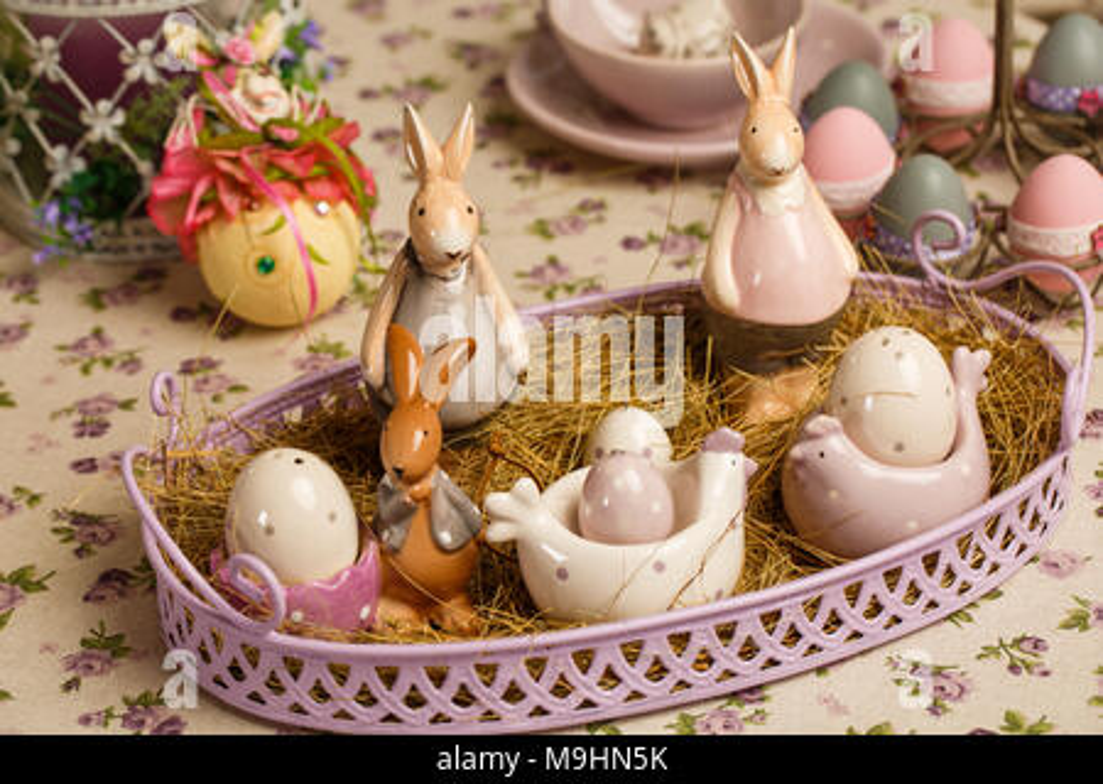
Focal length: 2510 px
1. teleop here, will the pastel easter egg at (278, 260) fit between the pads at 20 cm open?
Yes.
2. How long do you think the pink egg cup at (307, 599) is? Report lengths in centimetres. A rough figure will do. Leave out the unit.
6
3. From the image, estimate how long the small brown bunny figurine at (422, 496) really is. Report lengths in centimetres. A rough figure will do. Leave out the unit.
10
